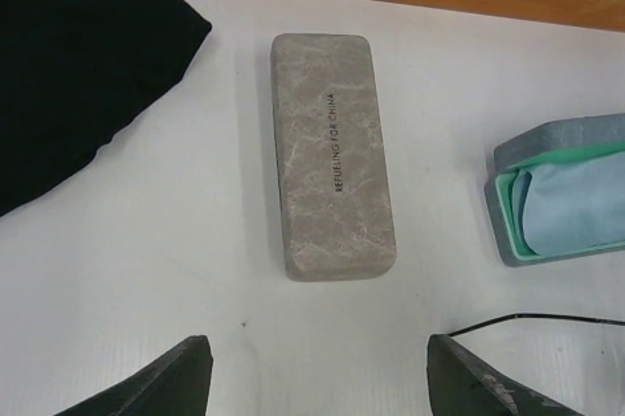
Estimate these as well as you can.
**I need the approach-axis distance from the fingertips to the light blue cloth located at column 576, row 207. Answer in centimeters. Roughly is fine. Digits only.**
19

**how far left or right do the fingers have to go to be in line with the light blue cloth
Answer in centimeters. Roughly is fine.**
right 18

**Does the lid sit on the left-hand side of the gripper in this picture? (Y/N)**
N

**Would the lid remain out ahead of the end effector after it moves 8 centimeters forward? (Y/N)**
Y

